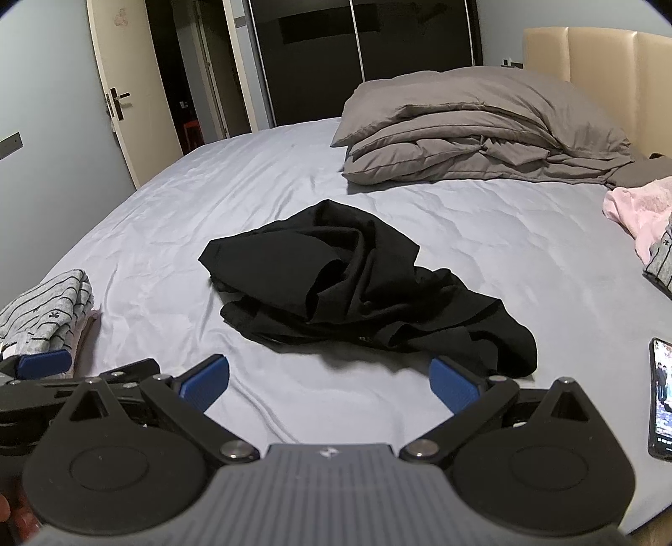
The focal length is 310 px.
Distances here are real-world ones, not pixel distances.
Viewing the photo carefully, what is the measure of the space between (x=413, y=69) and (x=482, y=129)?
191.5cm

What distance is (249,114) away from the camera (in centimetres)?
225.2

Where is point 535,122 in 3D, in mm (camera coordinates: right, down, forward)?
(539, -426, 618)

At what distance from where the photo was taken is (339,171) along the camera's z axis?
0.770 metres

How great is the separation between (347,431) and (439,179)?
0.589m

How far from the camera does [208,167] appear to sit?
1073mm

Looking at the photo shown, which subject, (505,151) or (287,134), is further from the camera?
(287,134)

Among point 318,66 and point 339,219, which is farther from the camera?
point 318,66

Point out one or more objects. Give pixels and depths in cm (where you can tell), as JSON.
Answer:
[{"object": "phone", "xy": [660, 399]}, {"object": "beige padded headboard", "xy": [588, 59]}, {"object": "crumpled black garment", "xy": [353, 290], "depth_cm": 28.7}]

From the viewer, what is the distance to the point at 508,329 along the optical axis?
261 millimetres

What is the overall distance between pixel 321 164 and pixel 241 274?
0.597 m

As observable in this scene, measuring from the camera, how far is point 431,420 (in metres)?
0.253

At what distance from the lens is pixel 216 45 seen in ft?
9.463

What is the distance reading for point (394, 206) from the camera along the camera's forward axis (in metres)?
0.586

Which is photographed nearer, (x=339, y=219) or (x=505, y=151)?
(x=339, y=219)

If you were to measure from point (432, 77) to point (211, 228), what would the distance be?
848 millimetres

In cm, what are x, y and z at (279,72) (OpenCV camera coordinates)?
(-41.7, -169.6, 208.1)

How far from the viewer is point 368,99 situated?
2.415ft
